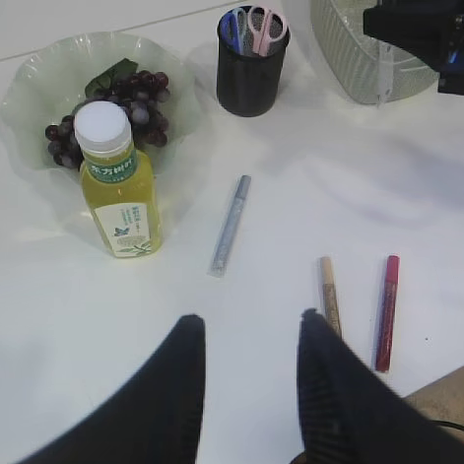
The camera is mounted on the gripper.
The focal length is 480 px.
State whether the bottle appears left or right of the gripper.

left

How deep is the bottle relative to the fingertips, in the gripper's pointing direction in mm?

279

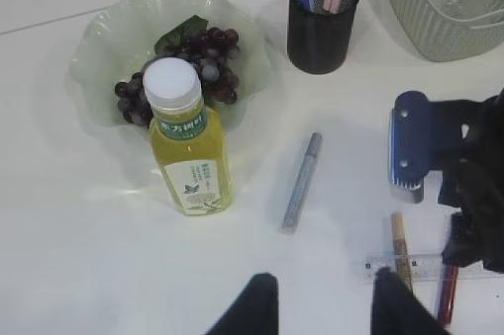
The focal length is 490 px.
State whether the bottle appears left or right of the gripper.

left

How deep is the bottle relative to the fingertips, in the gripper's pointing direction in mm?

276

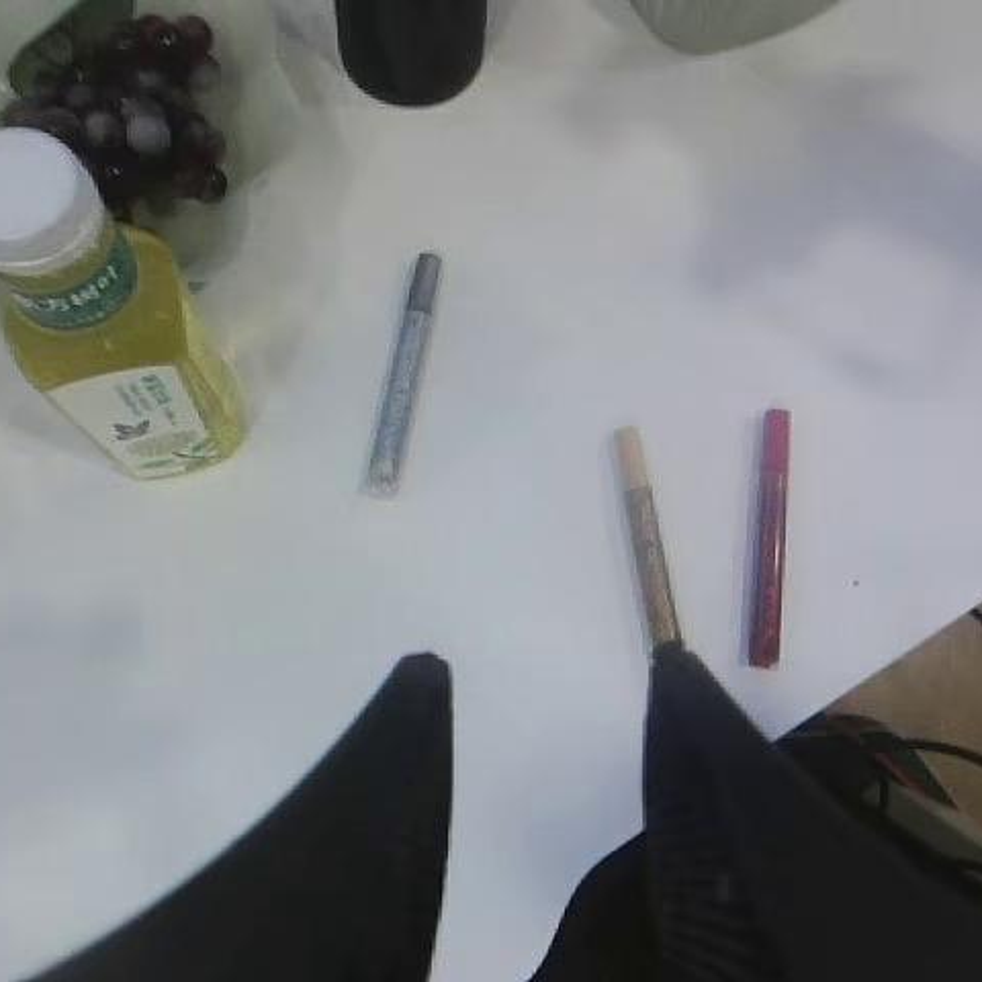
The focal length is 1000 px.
State whether the pen at (774, 465) appears left or right of the gripper.

right

How deep is the pen at (774, 465) relative to the fingertips, in the gripper's pointing direction in mm?

360

